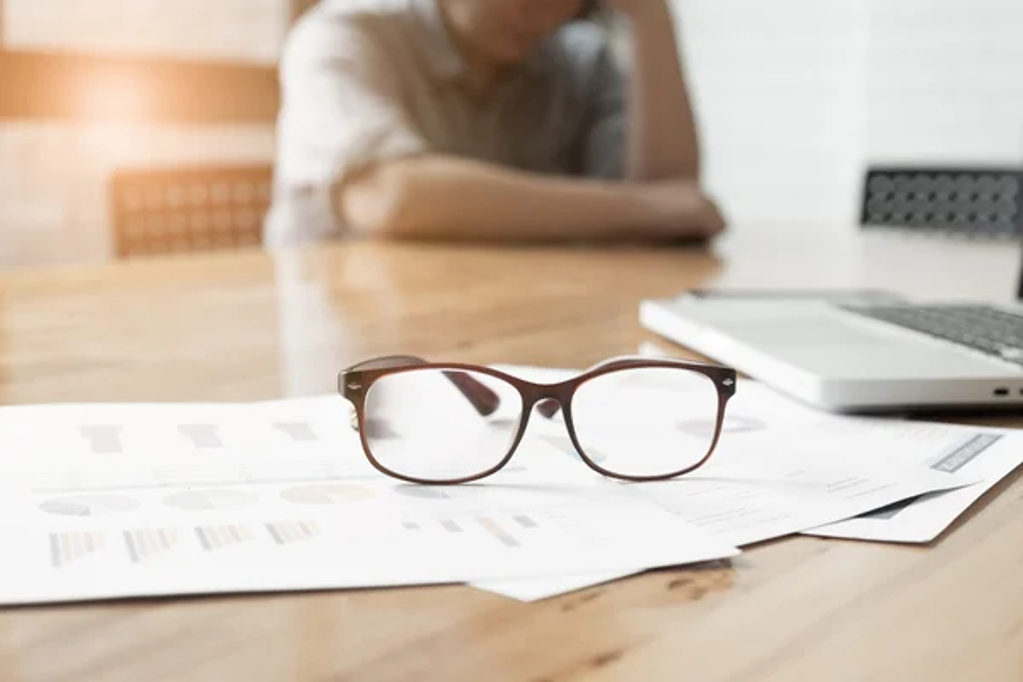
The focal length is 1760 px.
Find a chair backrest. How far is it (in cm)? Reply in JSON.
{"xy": [188, 208], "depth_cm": 213.6}
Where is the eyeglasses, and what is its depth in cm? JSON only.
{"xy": [502, 406], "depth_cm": 66.7}
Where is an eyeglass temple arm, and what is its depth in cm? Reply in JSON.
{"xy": [457, 379], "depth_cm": 66.7}
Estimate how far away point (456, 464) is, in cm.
64.0
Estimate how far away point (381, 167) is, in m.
1.567
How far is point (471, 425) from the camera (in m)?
0.679
